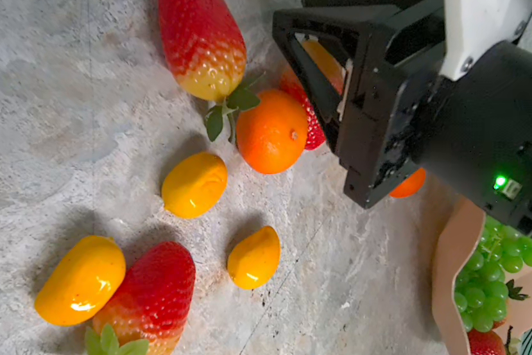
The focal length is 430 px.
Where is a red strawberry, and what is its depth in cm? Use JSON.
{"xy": [201, 34], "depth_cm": 19.2}
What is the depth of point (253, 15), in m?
0.249
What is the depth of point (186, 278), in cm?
20.6
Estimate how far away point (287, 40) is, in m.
0.233
